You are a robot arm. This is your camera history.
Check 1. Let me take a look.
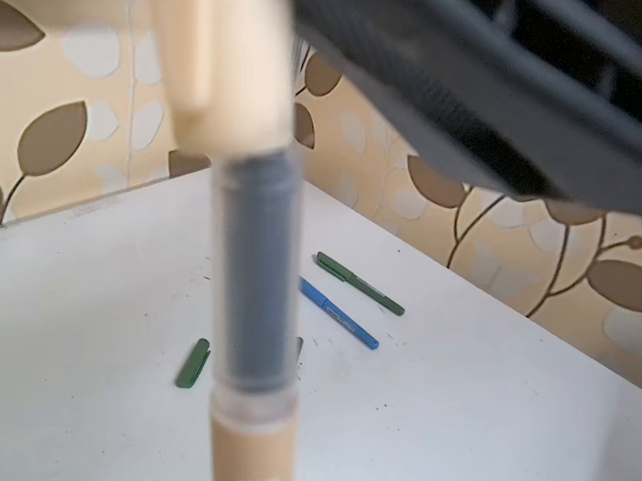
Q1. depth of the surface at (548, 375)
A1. ~0.572 m

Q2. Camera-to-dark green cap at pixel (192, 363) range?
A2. ~0.423 m

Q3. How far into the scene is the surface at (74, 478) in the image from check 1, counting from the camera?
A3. ~0.313 m

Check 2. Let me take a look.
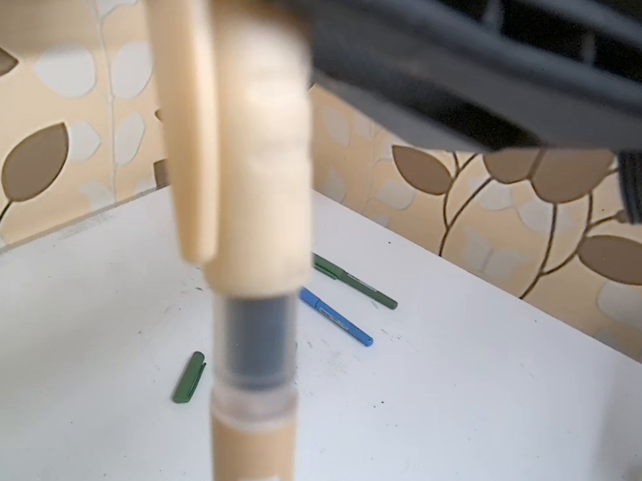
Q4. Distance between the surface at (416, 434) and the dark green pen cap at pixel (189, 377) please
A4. ~0.231 m

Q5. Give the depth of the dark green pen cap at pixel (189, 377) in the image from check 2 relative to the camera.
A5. ~0.425 m

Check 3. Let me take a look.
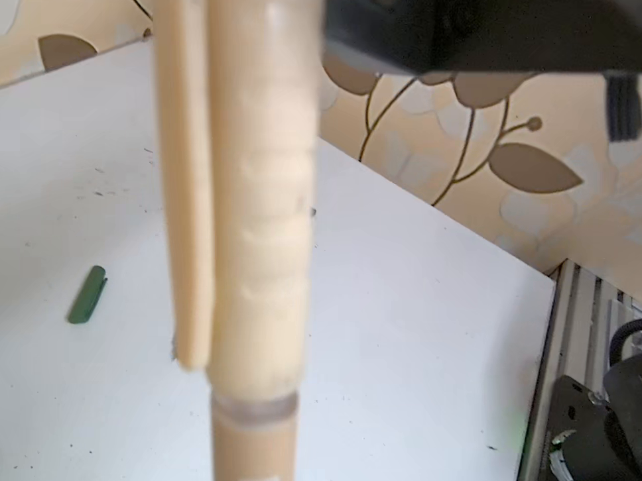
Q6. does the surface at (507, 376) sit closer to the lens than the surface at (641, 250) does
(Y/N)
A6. Y

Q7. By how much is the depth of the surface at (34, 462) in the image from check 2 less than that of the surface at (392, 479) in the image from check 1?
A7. 0.067 m

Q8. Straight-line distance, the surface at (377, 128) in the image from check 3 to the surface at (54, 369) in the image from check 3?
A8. ~0.555 m

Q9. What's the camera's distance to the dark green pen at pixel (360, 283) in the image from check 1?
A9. ~0.603 m

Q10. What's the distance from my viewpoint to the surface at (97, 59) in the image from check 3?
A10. ~0.638 m

